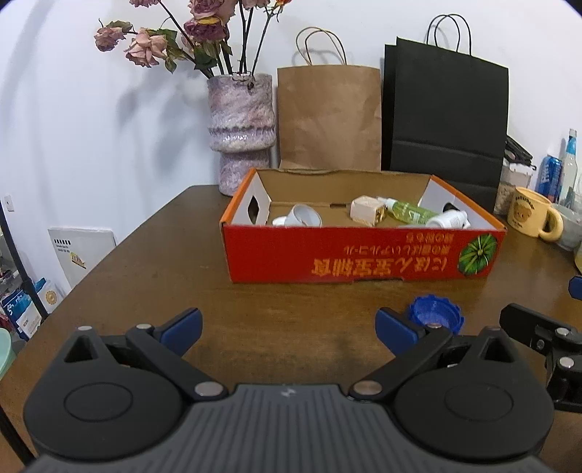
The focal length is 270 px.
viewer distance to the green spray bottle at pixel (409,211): 400 millimeters.
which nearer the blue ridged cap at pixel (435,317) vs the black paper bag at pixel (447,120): The blue ridged cap.
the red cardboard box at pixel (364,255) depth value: 265 millimeters.
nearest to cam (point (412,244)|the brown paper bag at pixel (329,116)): Point (412,244).
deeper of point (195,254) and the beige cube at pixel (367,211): The beige cube at pixel (367,211).
